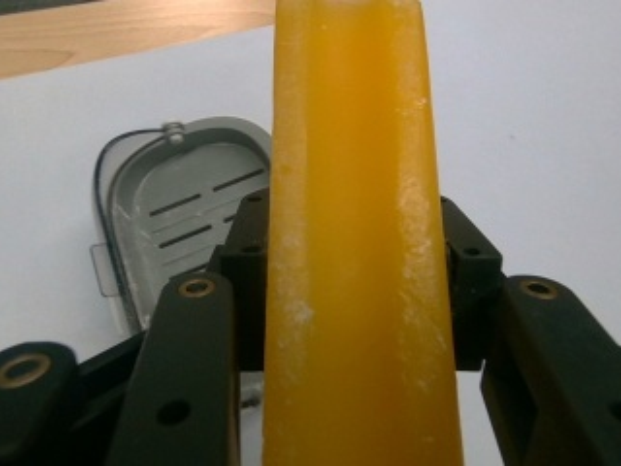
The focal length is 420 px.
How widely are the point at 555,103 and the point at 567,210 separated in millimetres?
84

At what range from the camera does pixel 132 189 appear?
0.20 meters

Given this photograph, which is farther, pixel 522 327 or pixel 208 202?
pixel 208 202

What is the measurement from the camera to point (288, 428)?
0.07 meters

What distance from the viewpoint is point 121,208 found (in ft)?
0.63

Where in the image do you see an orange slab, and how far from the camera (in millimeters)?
(356, 241), 76 millimeters

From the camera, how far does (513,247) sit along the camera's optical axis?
0.844 feet

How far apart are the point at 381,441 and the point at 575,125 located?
31.2 centimetres

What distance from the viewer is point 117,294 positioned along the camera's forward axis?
0.16 m

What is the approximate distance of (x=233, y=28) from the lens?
290mm

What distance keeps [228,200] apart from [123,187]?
0.05 metres

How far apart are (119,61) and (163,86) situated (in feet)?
0.10

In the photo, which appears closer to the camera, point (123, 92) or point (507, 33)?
point (123, 92)

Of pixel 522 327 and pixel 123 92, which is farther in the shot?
pixel 123 92

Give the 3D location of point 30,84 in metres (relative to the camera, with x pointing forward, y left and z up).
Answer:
(0.233, 0.155, 0.082)

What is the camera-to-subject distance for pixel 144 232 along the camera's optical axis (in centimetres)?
19.4

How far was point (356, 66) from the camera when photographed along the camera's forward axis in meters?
0.09

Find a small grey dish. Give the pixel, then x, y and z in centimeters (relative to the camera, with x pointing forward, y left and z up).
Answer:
[177,206], at (19.7, 6.2, 1.2)

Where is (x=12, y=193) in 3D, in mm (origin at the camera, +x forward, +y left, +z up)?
(214, 151, 20)
